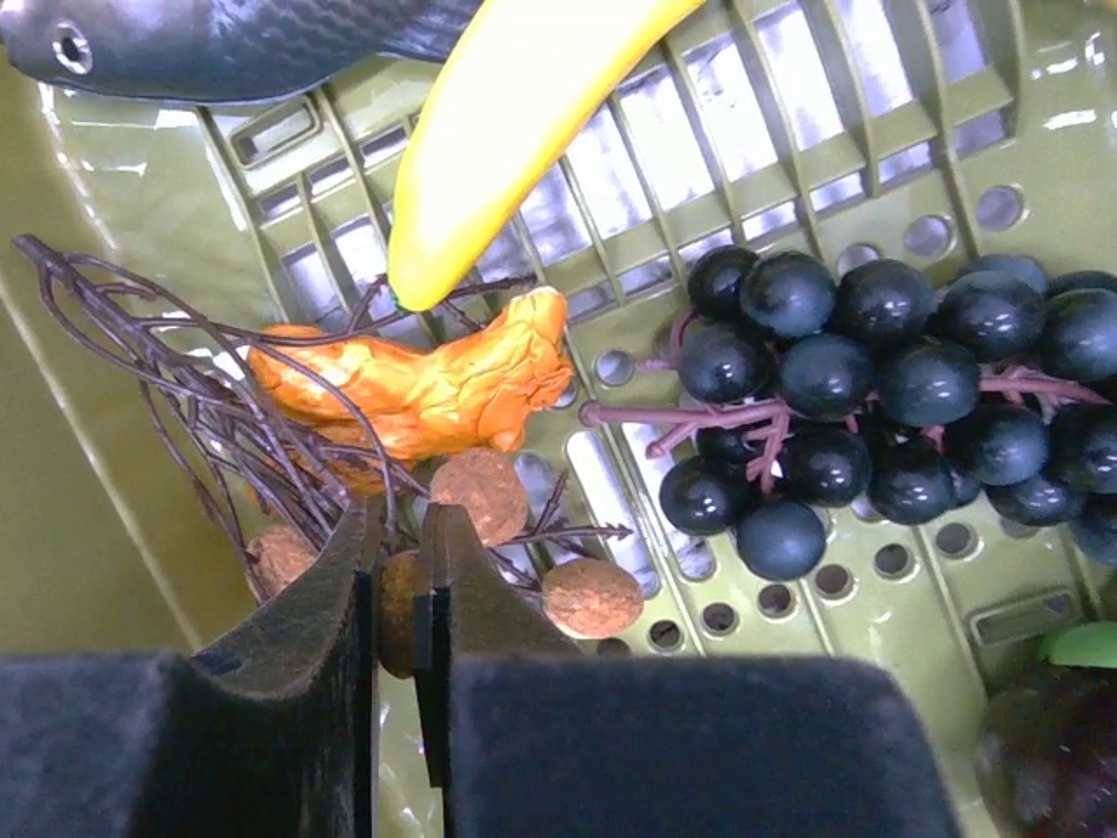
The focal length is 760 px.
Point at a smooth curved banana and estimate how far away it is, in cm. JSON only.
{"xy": [536, 65], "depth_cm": 14.5}
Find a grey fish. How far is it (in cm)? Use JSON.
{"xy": [192, 51], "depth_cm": 16.2}
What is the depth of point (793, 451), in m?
0.169
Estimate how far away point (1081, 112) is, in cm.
16.7
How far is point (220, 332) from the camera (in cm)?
18.1
